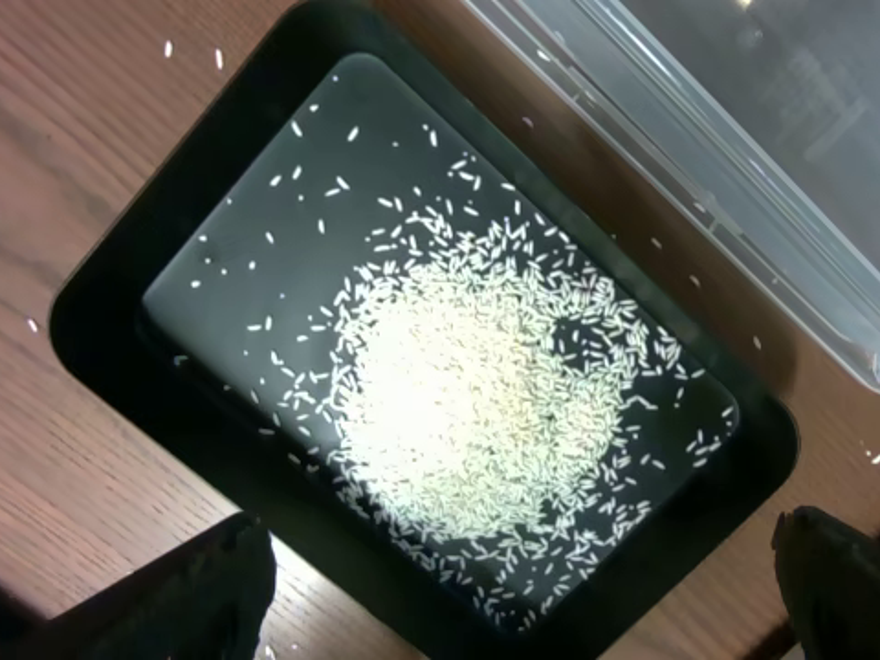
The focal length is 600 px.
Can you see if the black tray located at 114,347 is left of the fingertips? Yes.
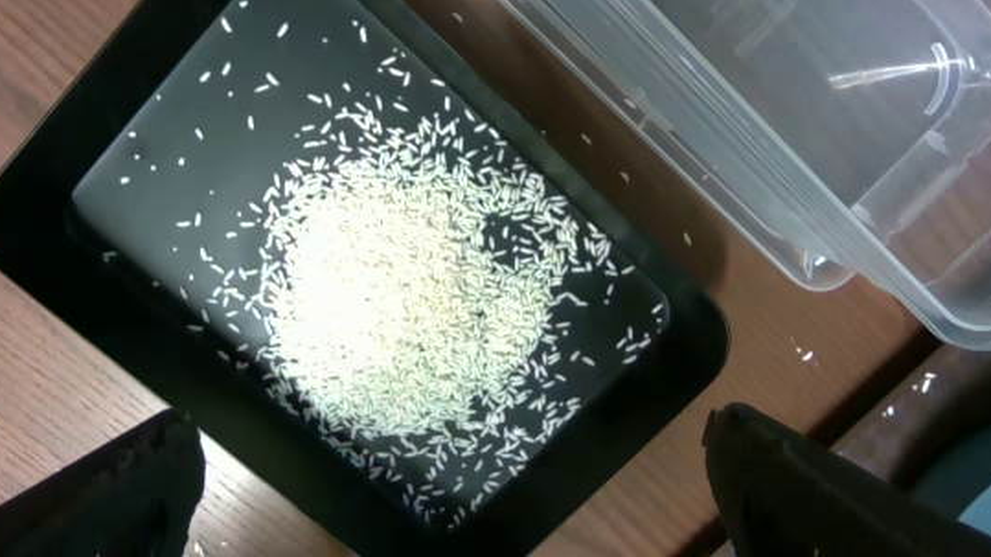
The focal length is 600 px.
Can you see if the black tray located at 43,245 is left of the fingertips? Yes.
